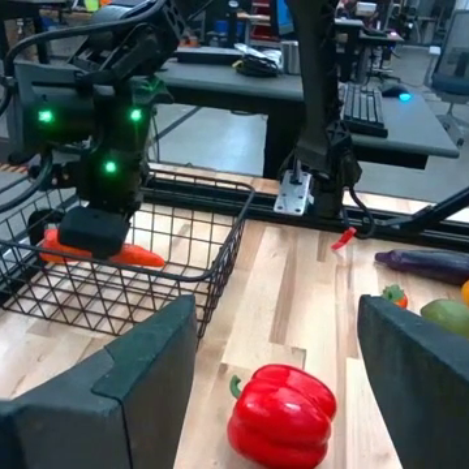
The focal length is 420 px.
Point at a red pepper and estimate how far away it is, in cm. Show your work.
Location: (284, 408)
Endpoints: (233, 412), (331, 420)
Span in pixels = sqrt((331 - 233)**2 + (420 - 412)**2) = 98 px
True span ~ 7.6 cm
Depth = focal length * true span / span in pixels = 420 * 7.6 / 98 = 32.6 cm
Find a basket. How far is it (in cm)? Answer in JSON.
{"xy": [97, 295], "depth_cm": 52.8}
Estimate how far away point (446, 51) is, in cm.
381.2
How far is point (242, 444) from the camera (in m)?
0.330
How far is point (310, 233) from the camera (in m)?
0.700
